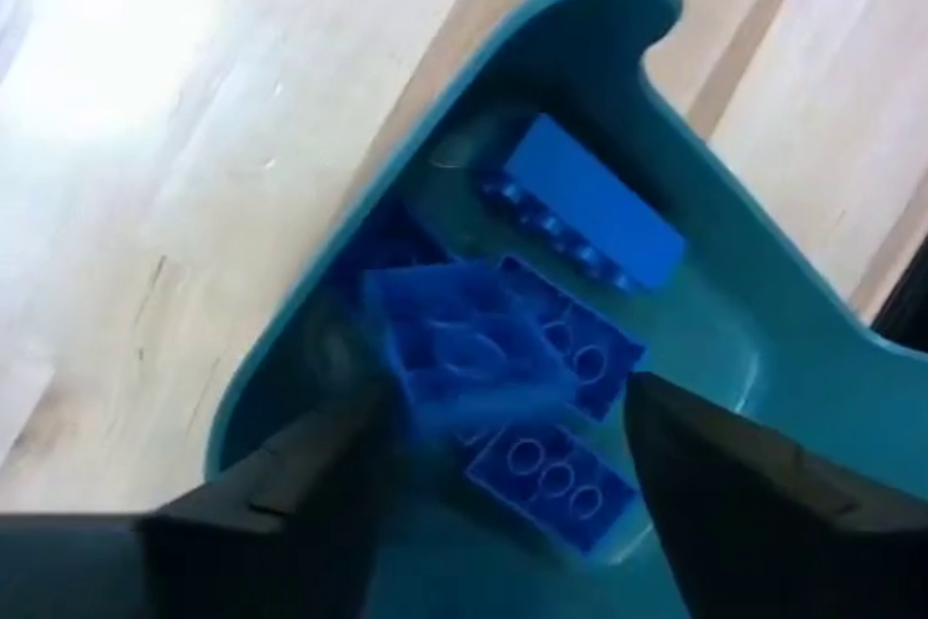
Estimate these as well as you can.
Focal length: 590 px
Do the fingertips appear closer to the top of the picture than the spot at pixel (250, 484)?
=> yes
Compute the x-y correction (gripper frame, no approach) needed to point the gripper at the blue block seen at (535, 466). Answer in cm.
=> right by 1.8 and down by 6.4
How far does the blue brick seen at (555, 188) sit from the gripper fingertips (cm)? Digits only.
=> 7.4
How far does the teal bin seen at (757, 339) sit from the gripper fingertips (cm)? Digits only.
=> 16.1
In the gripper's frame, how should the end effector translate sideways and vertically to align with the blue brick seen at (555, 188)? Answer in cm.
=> right by 1.9 and up by 2.8
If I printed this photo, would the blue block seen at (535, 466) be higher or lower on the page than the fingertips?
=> lower
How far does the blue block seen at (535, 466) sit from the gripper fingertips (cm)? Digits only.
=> 9.4
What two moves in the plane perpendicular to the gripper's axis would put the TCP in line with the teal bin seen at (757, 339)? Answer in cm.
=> right by 10.9 and down by 3.8
